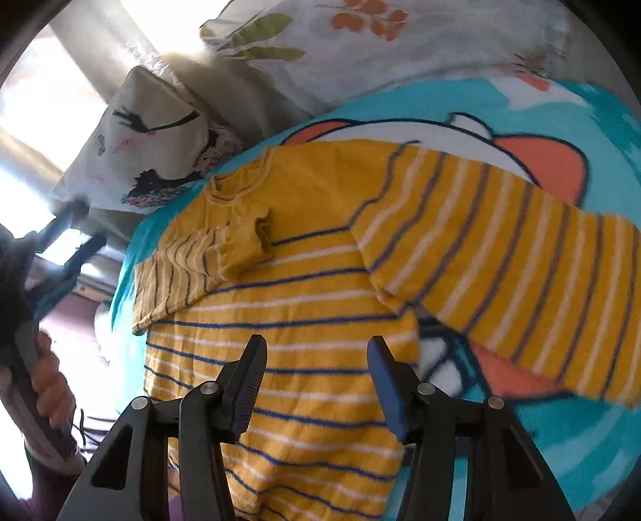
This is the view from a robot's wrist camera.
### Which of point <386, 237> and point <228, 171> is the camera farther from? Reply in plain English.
Point <228, 171> is more distant.

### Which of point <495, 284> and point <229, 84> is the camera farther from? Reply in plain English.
Point <229, 84> is more distant.

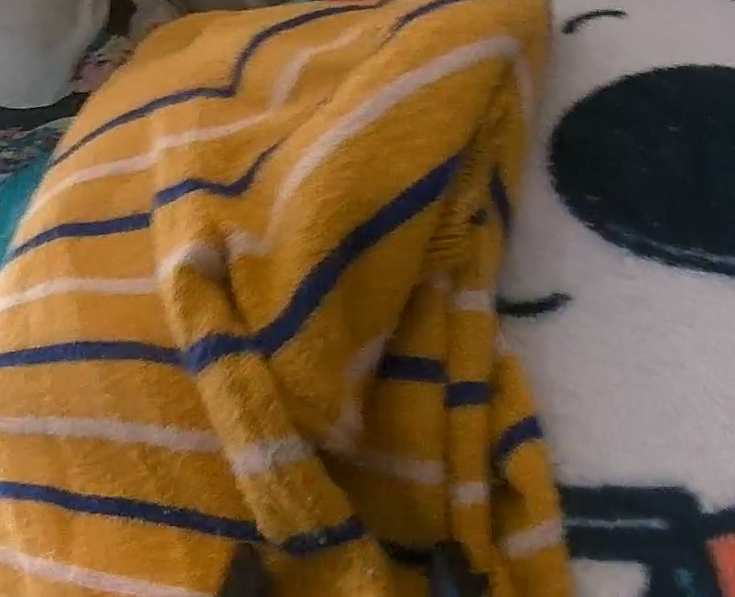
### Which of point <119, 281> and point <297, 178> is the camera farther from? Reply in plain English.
Point <119, 281> is more distant.

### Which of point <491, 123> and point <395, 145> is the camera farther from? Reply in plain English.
Point <491, 123> is more distant.

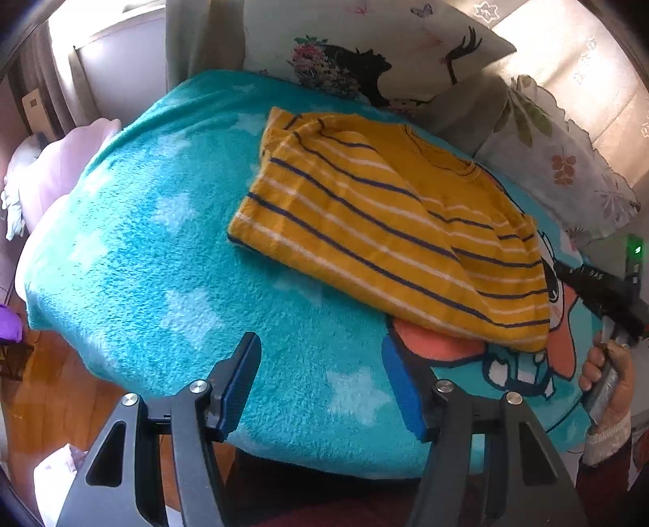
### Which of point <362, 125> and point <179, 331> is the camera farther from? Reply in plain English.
Point <362, 125> is more distant.

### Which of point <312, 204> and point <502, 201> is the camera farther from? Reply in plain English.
Point <502, 201> is more distant.

